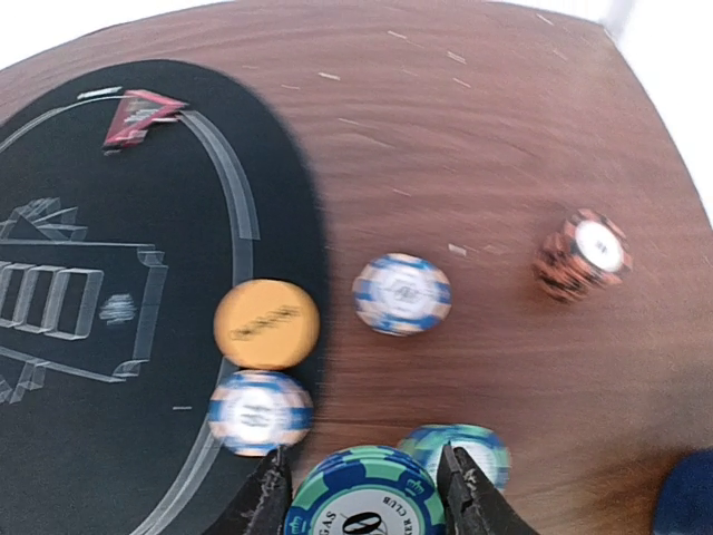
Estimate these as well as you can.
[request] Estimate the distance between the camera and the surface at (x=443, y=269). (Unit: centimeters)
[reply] It's about 21.2 cm away.
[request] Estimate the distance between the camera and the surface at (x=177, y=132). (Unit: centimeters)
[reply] It's about 25.0 cm away.
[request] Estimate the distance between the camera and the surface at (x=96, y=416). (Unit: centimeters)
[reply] It's about 17.1 cm away.
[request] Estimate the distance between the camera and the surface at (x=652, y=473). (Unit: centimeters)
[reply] It's about 16.1 cm away.
